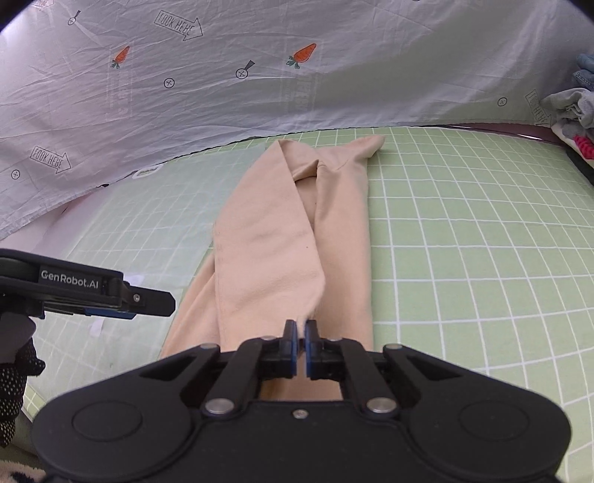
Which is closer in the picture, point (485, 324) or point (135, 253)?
point (485, 324)

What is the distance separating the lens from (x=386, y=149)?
448 millimetres

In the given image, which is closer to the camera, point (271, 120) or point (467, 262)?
point (467, 262)

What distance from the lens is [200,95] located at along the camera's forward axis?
536 millimetres

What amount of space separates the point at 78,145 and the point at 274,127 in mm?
547

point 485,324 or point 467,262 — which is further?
point 467,262

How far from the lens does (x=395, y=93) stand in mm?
486

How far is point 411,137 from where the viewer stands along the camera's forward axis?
0.478 m

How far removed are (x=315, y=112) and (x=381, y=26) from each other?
0.248m

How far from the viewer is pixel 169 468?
0.114 ft

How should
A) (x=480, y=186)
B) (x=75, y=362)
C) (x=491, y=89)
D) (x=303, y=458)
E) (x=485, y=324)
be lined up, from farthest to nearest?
(x=491, y=89), (x=480, y=186), (x=75, y=362), (x=485, y=324), (x=303, y=458)

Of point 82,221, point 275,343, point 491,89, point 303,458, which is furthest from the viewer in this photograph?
point 82,221

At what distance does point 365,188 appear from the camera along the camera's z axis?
34.5 centimetres

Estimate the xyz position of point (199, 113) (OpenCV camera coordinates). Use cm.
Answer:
(-25.0, -34.8, 56.6)

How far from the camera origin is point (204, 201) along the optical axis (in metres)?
0.416

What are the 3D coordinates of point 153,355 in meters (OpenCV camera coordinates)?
(-0.146, 0.095, 0.231)

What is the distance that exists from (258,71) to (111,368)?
59.5 centimetres

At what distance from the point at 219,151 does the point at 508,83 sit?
0.657 meters

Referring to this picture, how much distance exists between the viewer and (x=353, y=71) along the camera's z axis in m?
0.464

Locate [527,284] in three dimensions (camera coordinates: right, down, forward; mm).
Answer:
(230, 27, 215)

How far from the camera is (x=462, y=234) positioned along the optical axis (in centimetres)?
27.8

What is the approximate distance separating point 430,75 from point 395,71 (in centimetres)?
7.7

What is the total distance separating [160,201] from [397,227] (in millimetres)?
402
